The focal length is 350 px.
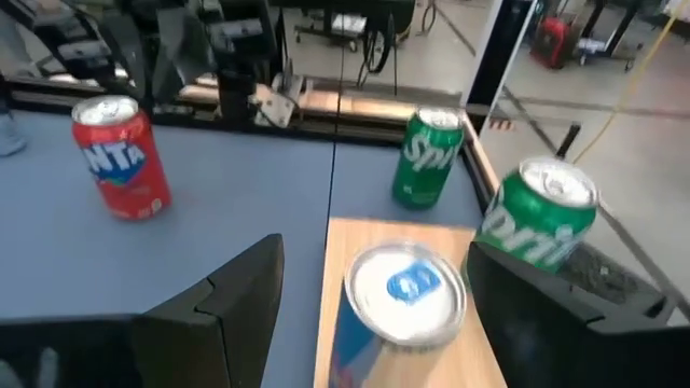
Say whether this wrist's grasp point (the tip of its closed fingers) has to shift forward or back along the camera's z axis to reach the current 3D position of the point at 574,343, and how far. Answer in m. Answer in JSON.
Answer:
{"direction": "back", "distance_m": 0.045}

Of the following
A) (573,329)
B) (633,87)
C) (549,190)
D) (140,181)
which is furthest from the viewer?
(633,87)

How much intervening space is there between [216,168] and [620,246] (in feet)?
6.02

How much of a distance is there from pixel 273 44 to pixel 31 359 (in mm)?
328

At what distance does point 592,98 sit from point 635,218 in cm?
151.4

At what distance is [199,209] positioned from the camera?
0.41m

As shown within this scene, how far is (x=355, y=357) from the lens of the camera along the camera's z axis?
15.2cm

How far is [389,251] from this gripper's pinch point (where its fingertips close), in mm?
56

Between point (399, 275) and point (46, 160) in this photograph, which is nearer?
point (399, 275)

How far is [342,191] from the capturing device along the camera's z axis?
46.4 cm

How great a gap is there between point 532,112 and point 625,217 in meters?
1.08

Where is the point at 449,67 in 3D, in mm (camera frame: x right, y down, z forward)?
(882, -1153, 3134)

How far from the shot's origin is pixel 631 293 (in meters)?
0.71

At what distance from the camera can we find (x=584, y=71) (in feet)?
11.05

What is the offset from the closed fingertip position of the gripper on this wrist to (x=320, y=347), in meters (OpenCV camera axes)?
(-0.033, 0.094, 0.150)

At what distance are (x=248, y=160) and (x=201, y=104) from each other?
14.9 cm

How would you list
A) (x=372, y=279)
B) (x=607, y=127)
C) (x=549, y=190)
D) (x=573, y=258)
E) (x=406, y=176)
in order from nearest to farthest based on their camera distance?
1. (x=372, y=279)
2. (x=549, y=190)
3. (x=406, y=176)
4. (x=573, y=258)
5. (x=607, y=127)

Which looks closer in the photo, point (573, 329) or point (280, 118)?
point (573, 329)

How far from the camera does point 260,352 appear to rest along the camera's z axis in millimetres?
84

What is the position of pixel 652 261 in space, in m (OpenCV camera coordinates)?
(1.340, 0.289, 1.539)

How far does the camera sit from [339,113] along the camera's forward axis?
584 mm

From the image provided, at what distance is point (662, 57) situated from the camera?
3626mm

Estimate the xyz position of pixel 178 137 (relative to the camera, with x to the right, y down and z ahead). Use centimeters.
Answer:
(-25.6, -8.7, 51.9)

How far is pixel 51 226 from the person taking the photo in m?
0.37

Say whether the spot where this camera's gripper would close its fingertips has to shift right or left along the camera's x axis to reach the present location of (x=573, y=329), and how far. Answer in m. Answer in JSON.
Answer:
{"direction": "right", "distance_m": 0.031}

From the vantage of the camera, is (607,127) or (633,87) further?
(633,87)

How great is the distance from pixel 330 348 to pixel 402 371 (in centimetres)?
12.9
